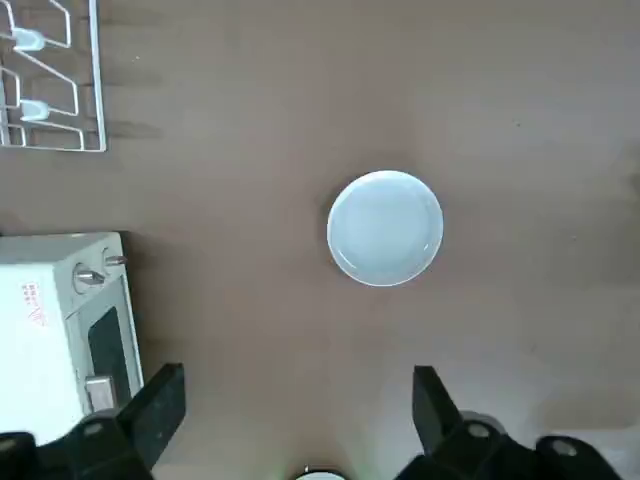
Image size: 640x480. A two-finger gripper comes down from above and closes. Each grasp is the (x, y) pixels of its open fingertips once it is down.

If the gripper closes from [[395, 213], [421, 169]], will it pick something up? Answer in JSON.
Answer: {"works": false, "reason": "slips"}

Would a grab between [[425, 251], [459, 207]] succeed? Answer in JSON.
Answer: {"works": false, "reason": "finger_hits_object"}

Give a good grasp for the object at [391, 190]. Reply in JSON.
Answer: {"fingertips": [[388, 222], [424, 177]]}

